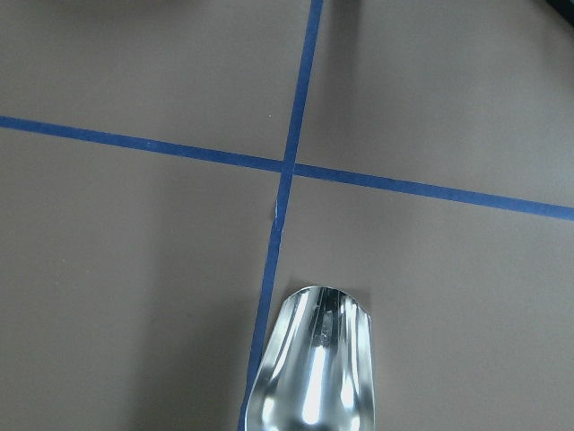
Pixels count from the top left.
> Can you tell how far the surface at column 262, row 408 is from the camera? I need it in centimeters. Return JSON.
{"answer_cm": 33.7}
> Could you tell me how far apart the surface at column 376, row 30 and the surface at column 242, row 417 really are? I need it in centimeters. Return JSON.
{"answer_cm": 35.2}
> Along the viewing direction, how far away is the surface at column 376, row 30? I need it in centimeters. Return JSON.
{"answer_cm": 35.4}
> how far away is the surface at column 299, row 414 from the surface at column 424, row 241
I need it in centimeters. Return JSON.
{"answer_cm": 17.5}
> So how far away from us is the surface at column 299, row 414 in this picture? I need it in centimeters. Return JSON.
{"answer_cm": 33.1}
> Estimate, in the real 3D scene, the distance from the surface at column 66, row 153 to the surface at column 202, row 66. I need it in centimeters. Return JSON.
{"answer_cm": 14.3}
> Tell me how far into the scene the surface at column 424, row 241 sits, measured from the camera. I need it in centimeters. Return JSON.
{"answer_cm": 35.1}
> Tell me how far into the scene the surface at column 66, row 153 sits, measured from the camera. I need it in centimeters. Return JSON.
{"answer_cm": 36.8}
